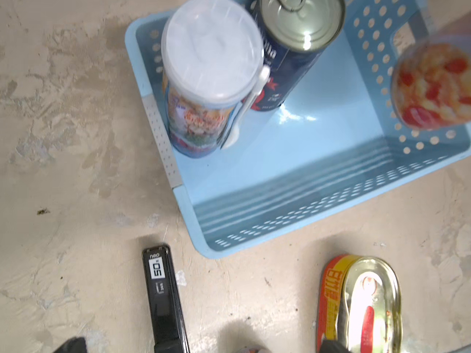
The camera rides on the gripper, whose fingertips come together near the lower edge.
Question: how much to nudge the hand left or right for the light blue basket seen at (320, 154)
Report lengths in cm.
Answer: right: 14.4

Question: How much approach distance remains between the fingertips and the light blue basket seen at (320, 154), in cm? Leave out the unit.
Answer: 24.6

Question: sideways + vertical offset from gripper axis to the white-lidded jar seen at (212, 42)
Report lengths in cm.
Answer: right: 0.4, up: 10.7

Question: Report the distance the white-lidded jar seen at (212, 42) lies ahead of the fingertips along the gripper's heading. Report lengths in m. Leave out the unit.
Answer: 0.118

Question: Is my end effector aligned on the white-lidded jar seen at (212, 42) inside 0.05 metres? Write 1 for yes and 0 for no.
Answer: 0

